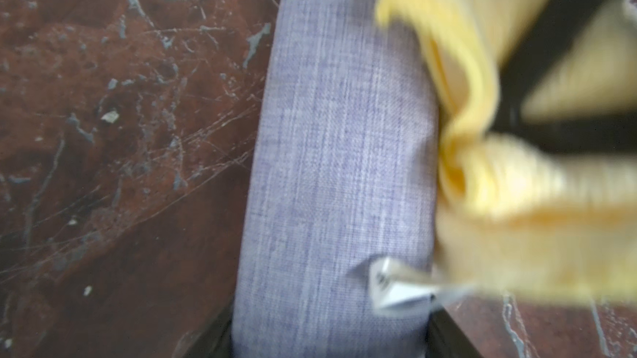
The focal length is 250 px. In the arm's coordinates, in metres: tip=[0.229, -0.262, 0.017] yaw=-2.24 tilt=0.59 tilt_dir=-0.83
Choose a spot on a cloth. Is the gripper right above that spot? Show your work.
Cloth: pixel (341, 196)
Where the gripper would land: (330, 291)
Gap right in the picture ≈ -0.001 m
Gap up in the picture ≈ 0.039 m
Picture right, in the arm's axes = (cos(yaw), sin(yaw)) = (cos(-2.24), sin(-2.24)) = (-0.620, -0.784)
Picture up, in the arm's axes = (-sin(yaw), cos(yaw)) = (0.784, -0.620)
Move = gap right × picture right + gap up × picture up = -0.001 × (-0.620, -0.784) + 0.039 × (0.784, -0.620) = (0.031, -0.023) m
Goal = tip + move = (0.229, -0.262) + (0.031, -0.023) = (0.260, -0.285) m
Distance to move = √(0.031² + (-0.023)²) = 0.039 m
Lined up (within 0.02 m)? 0.039 ≥ 0.02, so no
